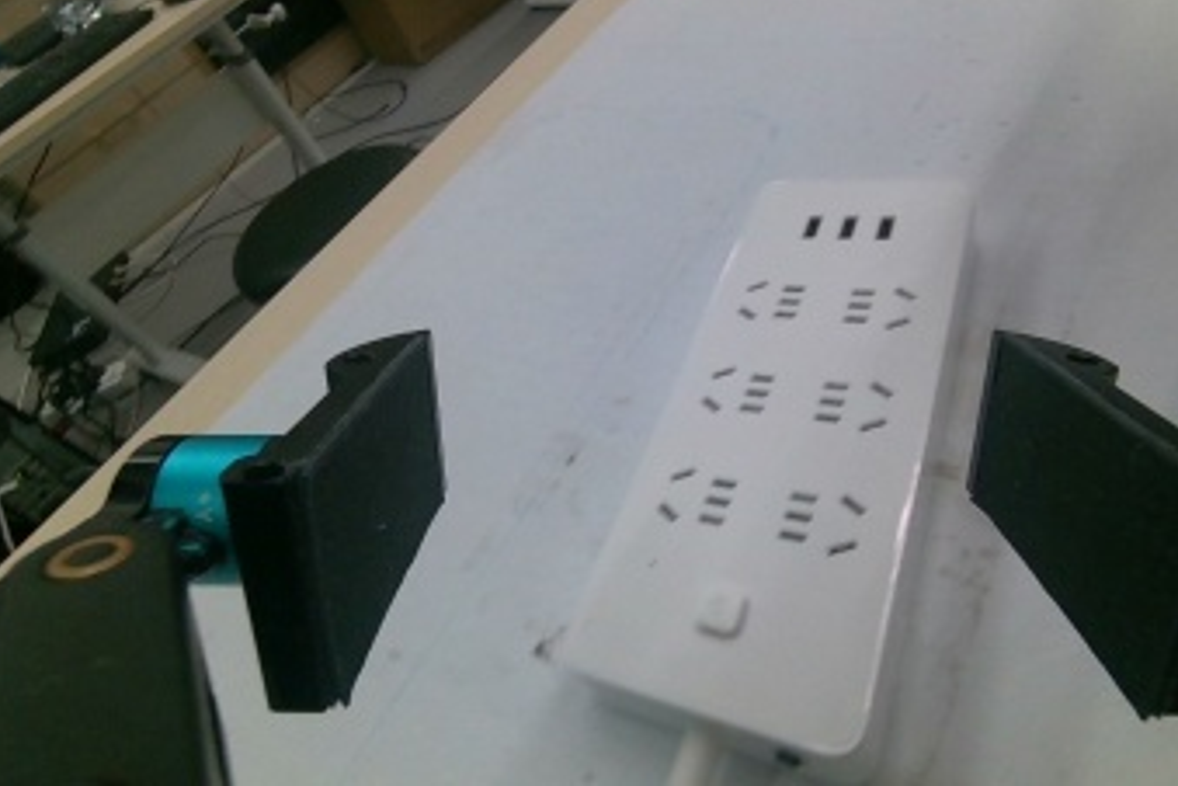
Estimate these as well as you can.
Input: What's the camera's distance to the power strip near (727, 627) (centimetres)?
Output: It's roughly 20.3 centimetres from the lens.
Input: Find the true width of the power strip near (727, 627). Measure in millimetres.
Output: I'd say 84 millimetres.
